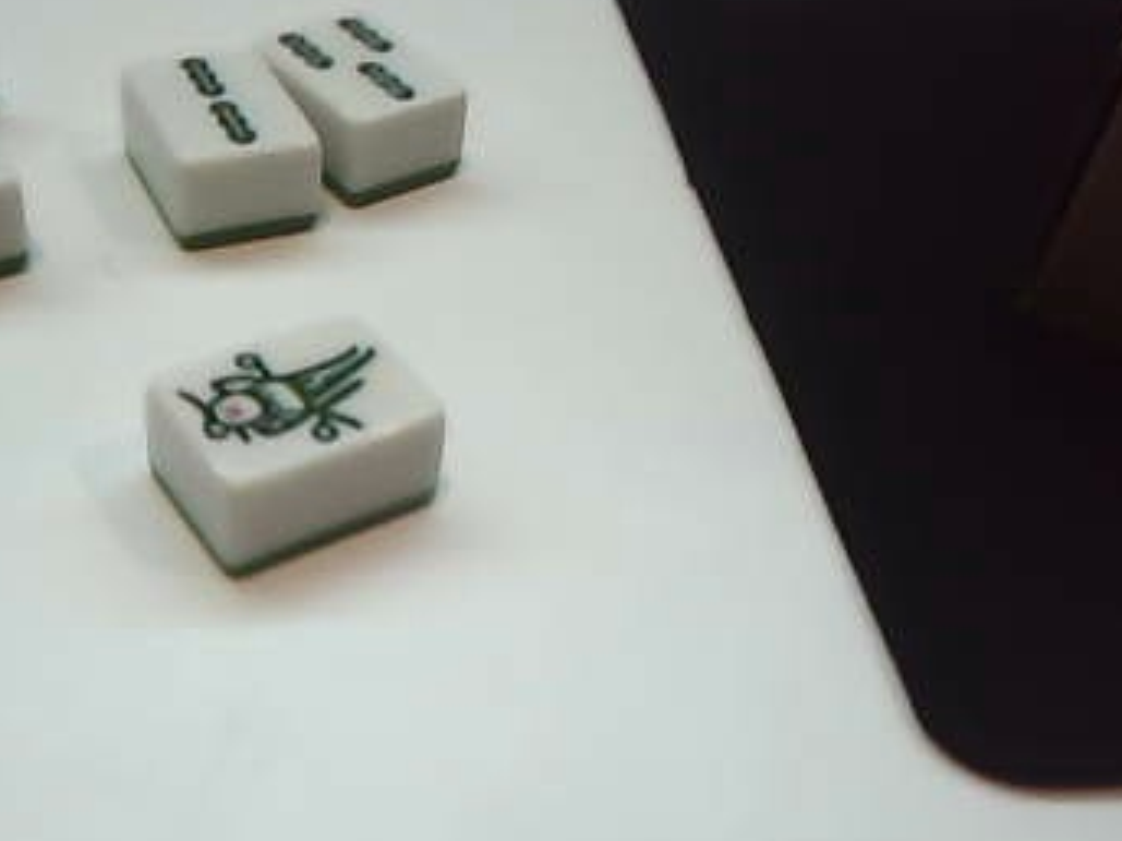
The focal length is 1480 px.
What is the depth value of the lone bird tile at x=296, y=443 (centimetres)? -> Approximately 24.4 cm.
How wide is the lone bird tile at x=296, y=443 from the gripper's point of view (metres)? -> Approximately 0.048 m.
